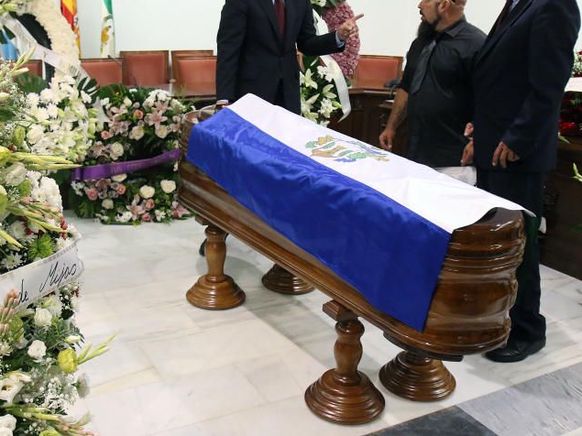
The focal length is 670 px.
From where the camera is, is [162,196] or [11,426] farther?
[162,196]

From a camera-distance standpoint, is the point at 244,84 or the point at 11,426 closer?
the point at 11,426

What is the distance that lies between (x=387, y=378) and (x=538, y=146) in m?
1.01

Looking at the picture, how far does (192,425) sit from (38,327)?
0.94 m

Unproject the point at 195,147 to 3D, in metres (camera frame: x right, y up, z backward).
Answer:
(-0.40, 0.29, -2.77)

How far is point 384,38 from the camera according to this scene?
31.2 feet

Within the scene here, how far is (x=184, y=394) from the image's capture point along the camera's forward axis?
236 centimetres

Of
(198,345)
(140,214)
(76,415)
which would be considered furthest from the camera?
(140,214)

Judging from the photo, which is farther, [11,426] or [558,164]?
[558,164]

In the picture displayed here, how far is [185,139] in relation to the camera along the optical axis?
289cm

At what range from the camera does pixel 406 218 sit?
5.84ft

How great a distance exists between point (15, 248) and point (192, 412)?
1112 millimetres

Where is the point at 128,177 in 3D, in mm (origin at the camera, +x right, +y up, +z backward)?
(-1032, 259, -4187)

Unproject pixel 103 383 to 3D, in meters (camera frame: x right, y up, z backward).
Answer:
(-0.68, -0.59, -2.40)

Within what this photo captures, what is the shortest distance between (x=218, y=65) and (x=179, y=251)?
43.0 inches

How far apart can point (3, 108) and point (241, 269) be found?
2.22m

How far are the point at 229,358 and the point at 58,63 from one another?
1.96 meters

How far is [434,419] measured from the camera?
7.55ft

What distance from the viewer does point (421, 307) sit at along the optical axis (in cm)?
180

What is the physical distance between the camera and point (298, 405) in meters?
2.33

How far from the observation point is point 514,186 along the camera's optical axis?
2584 mm

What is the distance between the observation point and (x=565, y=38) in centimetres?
235

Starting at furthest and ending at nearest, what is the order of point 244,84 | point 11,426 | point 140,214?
point 140,214
point 244,84
point 11,426
